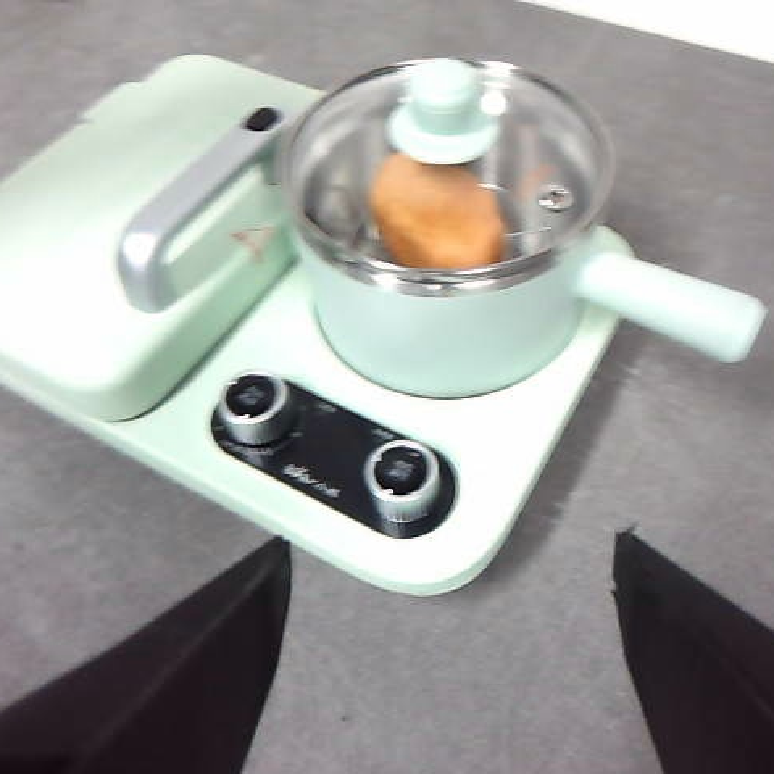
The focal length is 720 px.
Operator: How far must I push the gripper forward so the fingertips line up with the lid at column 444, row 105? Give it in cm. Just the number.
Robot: 23.3
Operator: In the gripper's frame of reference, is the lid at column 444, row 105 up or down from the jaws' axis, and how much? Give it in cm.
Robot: 7.1 up
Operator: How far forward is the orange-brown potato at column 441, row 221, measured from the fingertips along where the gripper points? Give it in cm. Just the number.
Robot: 24.1
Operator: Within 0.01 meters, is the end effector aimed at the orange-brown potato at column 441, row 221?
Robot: No
